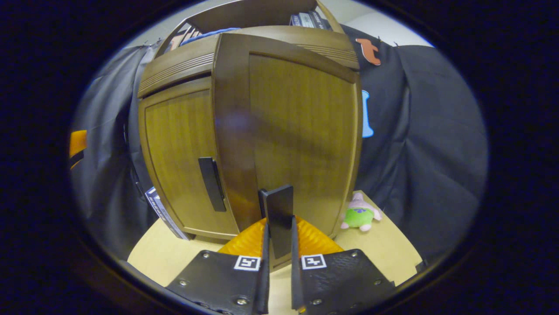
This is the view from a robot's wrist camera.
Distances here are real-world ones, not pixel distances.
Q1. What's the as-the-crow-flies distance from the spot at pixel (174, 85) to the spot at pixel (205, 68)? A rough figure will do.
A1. 0.08 m

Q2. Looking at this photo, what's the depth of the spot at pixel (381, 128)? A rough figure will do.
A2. 0.67 m

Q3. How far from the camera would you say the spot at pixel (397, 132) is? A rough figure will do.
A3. 0.67 m

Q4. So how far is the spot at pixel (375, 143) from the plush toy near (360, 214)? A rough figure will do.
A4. 0.51 m

